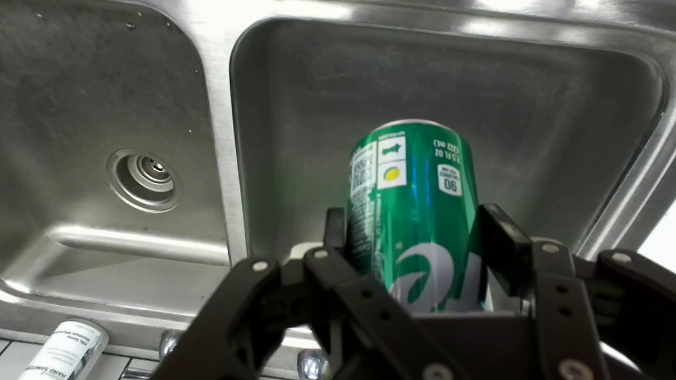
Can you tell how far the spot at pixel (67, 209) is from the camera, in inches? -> 24.1 inches
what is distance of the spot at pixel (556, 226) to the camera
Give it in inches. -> 17.5 inches
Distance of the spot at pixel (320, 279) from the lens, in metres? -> 0.107 metres
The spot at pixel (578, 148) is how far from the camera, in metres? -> 0.415 metres
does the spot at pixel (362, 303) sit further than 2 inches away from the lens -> yes
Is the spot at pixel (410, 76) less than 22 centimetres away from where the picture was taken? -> no
